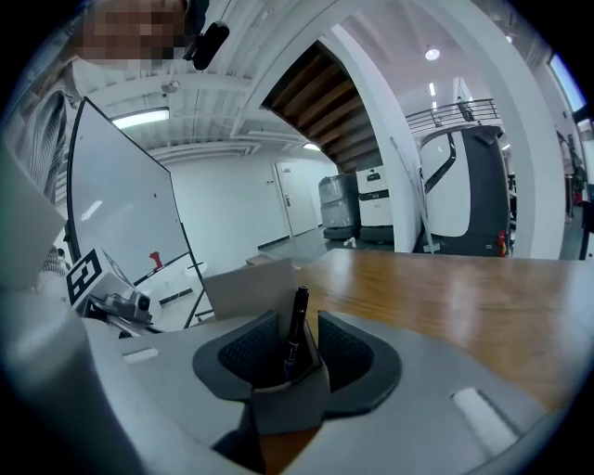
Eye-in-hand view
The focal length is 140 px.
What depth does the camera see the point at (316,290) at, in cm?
33.2 centimeters
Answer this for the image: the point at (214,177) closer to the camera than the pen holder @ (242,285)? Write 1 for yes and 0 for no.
0
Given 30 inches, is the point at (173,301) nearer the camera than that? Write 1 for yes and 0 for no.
0
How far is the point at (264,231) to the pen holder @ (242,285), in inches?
122.2 inches
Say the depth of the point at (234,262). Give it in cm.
273.6 centimeters
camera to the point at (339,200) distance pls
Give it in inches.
80.4 inches
